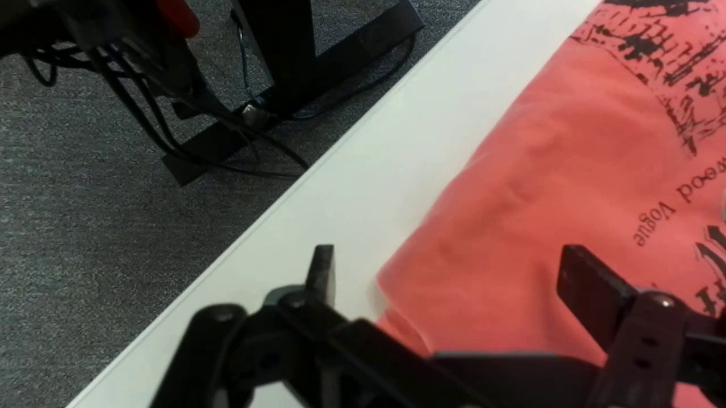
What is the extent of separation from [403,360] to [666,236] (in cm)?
16.4

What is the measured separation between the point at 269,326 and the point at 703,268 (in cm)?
19.5

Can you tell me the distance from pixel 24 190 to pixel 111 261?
0.240 m

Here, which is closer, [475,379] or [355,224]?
[475,379]

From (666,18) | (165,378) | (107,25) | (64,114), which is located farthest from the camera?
(64,114)

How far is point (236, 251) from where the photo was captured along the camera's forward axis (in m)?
0.194

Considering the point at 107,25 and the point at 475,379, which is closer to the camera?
the point at 475,379

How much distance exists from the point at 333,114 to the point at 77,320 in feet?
2.398

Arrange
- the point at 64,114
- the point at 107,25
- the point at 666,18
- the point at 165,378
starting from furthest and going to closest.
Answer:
the point at 64,114
the point at 666,18
the point at 107,25
the point at 165,378

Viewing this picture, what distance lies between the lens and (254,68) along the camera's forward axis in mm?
926

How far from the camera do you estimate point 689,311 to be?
0.115 m

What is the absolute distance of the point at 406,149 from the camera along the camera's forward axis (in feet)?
0.654

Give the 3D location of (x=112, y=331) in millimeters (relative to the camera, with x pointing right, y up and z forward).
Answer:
(-561, -283, 925)

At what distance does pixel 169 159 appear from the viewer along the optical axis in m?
0.869

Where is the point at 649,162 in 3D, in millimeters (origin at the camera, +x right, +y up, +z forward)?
(124, 18, 182)

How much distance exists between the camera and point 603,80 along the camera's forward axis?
0.177m

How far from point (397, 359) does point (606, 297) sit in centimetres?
7.9

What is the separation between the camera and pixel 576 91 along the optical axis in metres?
0.178

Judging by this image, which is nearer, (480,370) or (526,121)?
(480,370)

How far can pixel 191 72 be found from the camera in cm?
23.1

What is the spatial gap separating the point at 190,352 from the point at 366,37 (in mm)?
884

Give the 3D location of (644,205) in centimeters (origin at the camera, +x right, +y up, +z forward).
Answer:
(12.4, -0.1, 18.5)

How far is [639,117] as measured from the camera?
0.177 meters
